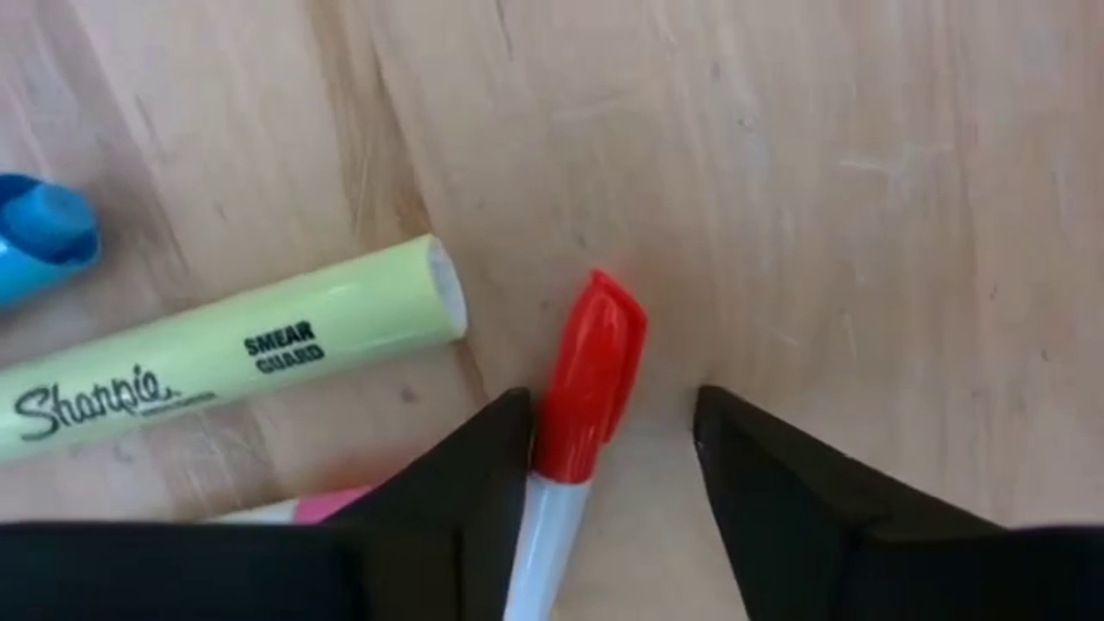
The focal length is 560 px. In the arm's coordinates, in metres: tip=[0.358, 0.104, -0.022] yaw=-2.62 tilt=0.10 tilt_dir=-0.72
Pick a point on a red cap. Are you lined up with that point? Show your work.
Red cap: at (592, 352)
Going straight down, the gripper lands at: (608, 408)
Offset right in the picture ≈ -0.005 m
Offset up in the picture ≈ 0.020 m
Picture right, in the arm's axes = (cos(yaw), sin(yaw)) = (cos(-2.62), sin(-2.62)) = (-0.867, -0.498)
Picture up, in the arm's axes = (-sin(yaw), cos(yaw)) = (0.498, -0.867)
Move = offset right × picture right + offset up × picture up = -0.005 × (-0.867, -0.498) + 0.020 × (0.498, -0.867) = (0.014, -0.015) m
Goal = tip + move = (0.358, 0.104) + (0.014, -0.015) = (0.372, 0.089) m
Length of the move = √(0.014² + (-0.015)²) = 0.021 m
Lined up (within 0.02 m)? 0.021 ≥ 0.02, so no
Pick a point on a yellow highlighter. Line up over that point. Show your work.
Yellow highlighter: at (226, 373)
Going straight down, the gripper lands at: (608, 408)
Offset right in the picture ≈ -0.055 m
Offset up in the picture ≈ 0.017 m
Picture right, in the arm's axes = (cos(yaw), sin(yaw)) = (cos(-2.62), sin(-2.62)) = (-0.867, -0.498)
Picture up, in the arm's axes = (-sin(yaw), cos(yaw)) = (0.498, -0.867)
Move = offset right × picture right + offset up × picture up = -0.055 × (-0.867, -0.498) + 0.017 × (0.498, -0.867) = (0.056, 0.013) m
Goal = tip + move = (0.358, 0.104) + (0.056, 0.013) = (0.414, 0.117) m
Length of the move = √(0.056² + 0.013²) = 0.057 m
Already lined up (within 0.02 m)? 0.057 ≥ 0.02, so no
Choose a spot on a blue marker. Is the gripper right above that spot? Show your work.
Blue marker: at (37, 233)
Going straight down, the gripper lands at: (608, 408)
Offset right in the picture ≈ -0.078 m
Offset up in the picture ≈ 0.037 m
Picture right, in the arm's axes = (cos(yaw), sin(yaw)) = (cos(-2.62), sin(-2.62)) = (-0.867, -0.498)
Picture up, in the arm's axes = (-sin(yaw), cos(yaw)) = (0.498, -0.867)
Move = offset right × picture right + offset up × picture up = -0.078 × (-0.867, -0.498) + 0.037 × (0.498, -0.867) = (0.086, 0.007) m
Goal = tip + move = (0.358, 0.104) + (0.086, 0.007) = (0.444, 0.111) m
Length of the move = √(0.086² + 0.007²) = 0.086 m
Lined up (within 0.02 m)? 0.086 ≥ 0.02, so no
